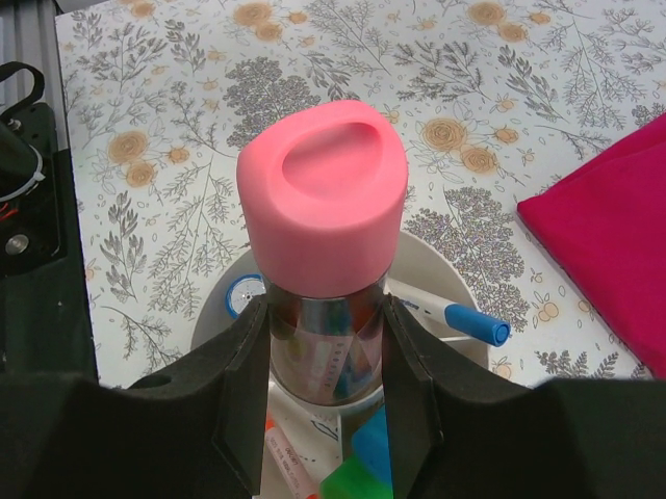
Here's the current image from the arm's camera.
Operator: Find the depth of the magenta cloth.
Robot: 298 mm.
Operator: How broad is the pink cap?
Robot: 39 mm.
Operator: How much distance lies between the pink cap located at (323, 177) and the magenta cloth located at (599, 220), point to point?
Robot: 284 mm.
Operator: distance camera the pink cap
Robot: 94 mm.
